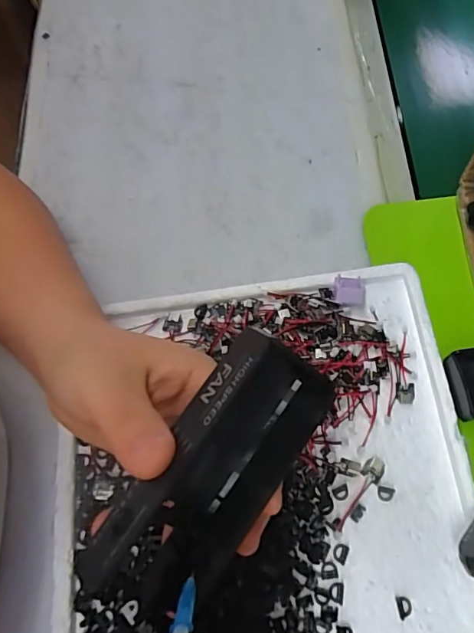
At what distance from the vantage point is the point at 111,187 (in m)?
0.399

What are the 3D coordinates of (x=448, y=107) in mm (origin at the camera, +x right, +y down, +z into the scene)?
(767, -759, 1565)

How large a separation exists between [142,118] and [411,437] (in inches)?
13.41

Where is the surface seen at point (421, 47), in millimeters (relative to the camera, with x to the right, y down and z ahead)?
(630, -920, 1465)

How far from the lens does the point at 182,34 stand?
1.460 feet

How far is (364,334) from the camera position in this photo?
1.056ft

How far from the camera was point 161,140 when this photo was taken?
1.334 ft

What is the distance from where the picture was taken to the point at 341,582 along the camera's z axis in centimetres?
28.8

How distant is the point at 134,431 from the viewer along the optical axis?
0.186 m

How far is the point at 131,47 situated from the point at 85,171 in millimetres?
141

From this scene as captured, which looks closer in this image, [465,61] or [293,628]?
[293,628]

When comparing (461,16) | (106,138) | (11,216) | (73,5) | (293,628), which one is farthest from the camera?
(461,16)

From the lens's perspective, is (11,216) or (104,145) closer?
(11,216)

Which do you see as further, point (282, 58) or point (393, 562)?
point (282, 58)

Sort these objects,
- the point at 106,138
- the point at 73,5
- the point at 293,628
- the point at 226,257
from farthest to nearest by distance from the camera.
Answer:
the point at 73,5 → the point at 106,138 → the point at 226,257 → the point at 293,628

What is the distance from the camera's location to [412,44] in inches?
58.56

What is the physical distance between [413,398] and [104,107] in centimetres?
35.6

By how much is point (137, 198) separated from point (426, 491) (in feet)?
1.002

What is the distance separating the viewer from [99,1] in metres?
0.461

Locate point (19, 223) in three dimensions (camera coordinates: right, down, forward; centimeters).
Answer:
(-14.1, -6.4, 33.0)

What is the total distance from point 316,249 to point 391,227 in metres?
0.063

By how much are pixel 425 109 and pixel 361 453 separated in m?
1.717

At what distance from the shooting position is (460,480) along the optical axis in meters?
0.291
